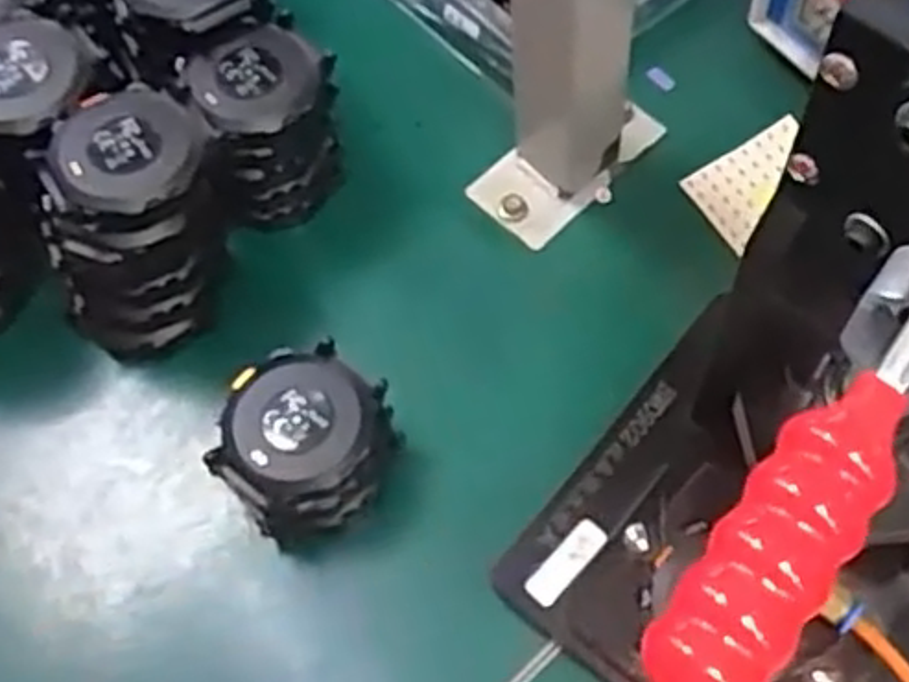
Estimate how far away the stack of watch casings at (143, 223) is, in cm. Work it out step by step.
Endpoints: (134, 85), (136, 361)
Actual span ≈ 9.5 cm
Apparent span = √((136 - 134)² + (361 - 85)²) = 276 px
Focal length ≈ 1120 px
Distance = focal length · actual span / apparent span = 1120 · 9.5 / 276 = 38.6 cm
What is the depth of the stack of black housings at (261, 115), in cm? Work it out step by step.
Endpoints: (232, 37), (313, 216)
Actual span ≈ 7.2 cm
Apparent span = √((313 - 232)² + (216 - 37)²) = 196 px
Distance = focal length · actual span / apparent span = 1120 · 7.2 / 196 = 41.1 cm
